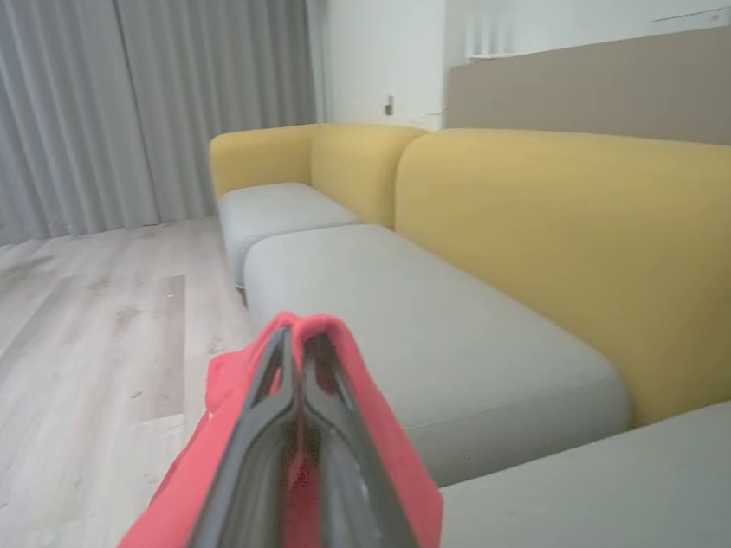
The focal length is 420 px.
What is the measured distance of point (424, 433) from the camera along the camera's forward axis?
66.2 centimetres

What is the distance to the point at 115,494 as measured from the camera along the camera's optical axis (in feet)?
2.884

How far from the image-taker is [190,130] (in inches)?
126.51

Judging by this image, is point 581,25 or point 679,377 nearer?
point 679,377

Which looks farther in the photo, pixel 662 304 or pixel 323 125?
pixel 323 125

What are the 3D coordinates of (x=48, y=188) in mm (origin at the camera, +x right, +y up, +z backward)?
(-2409, 674, -2931)

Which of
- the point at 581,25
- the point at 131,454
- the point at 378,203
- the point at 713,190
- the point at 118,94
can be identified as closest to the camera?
the point at 713,190

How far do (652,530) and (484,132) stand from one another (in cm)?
111.9

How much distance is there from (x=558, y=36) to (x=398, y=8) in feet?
2.760

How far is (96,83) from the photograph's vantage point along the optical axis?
2.866m

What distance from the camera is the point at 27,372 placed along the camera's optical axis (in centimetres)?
133.6

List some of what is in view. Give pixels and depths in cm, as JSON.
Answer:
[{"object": "wooden floor", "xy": [2, 364], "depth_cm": 138.8}, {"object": "yellow backrest", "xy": [608, 235], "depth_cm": 87.1}]

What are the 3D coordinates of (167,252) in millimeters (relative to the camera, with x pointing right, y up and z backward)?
(-1288, 148, -2626)

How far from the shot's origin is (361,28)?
2.489 metres

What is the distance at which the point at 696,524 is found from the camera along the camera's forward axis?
17.84 inches

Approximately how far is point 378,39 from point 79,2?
2131 millimetres

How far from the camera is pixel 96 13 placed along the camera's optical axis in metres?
2.748

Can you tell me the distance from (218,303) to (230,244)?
290mm
